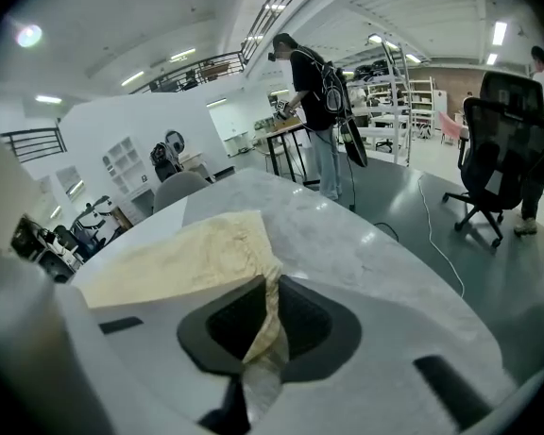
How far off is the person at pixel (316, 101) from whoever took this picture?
About 84.7 cm.
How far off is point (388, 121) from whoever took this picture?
About 191.8 cm.
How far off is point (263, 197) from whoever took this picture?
About 27.9 cm.
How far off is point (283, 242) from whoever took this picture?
About 17.6 cm.
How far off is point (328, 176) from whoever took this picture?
About 124.4 cm.
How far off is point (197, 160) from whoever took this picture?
About 287.7 cm.
